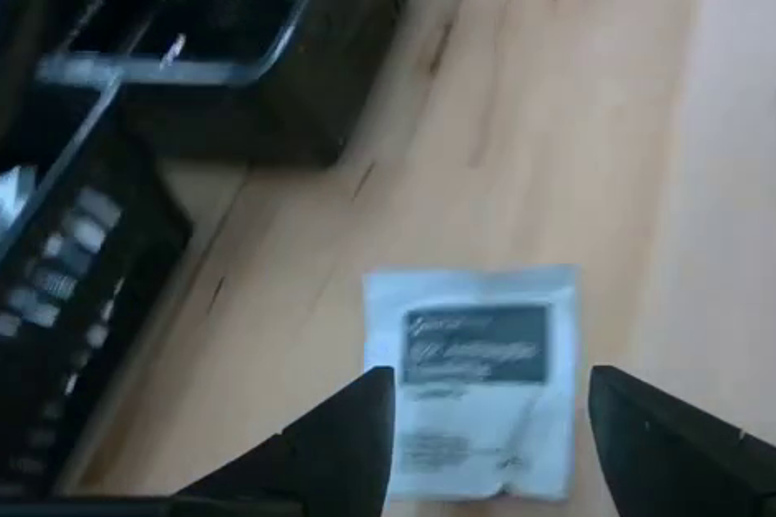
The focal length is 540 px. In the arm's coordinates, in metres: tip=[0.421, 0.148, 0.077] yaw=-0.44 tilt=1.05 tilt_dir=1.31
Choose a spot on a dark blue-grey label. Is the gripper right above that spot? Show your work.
Dark blue-grey label: at (473, 344)
Spot straight below the gripper: (513, 429)
Error right in the image ≈ -0.007 m
Error up in the image ≈ 0.022 m
Image right, in the arm's axes = (cos(yaw), sin(yaw)) = (cos(-0.44), sin(-0.44)) = (0.905, -0.426)
Image up, in the arm's axes = (-sin(yaw), cos(yaw)) = (0.426, 0.905)
Move = error right * image right + error up * image up = -0.007 * (0.905, -0.426) + 0.022 * (0.426, 0.905) = (0.003, 0.023) m
Goal = tip + move = (0.421, 0.148) + (0.003, 0.023) = (0.424, 0.171) m
Distance to move = sqrt(0.003^2 + 0.023^2) = 0.023 m
Lined up (within 0.02 m)? 0.023 >= 0.02, so no
